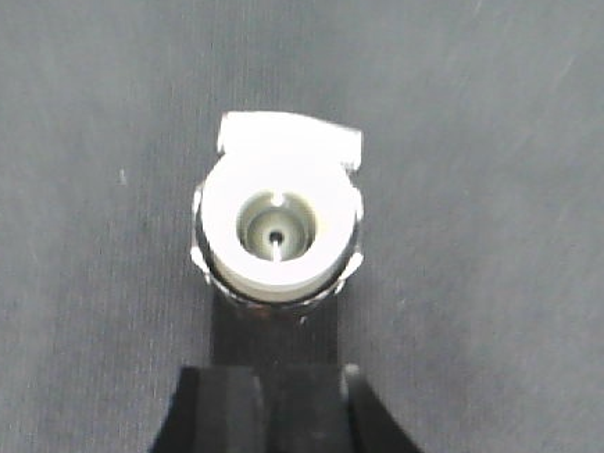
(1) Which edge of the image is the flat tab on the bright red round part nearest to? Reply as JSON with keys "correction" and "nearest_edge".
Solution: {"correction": "the round part is white, not red", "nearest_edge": "top"}
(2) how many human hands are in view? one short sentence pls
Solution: There are no human hands in view.
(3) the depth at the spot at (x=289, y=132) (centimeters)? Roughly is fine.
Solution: It's about 21 centimetres away.
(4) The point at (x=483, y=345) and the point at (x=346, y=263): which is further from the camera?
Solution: The point at (x=483, y=345) is more distant.
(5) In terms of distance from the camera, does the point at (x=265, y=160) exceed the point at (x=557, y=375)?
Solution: No.
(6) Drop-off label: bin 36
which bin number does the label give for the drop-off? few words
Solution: Bin 36
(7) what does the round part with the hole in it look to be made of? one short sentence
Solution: It looks like hard plastic.
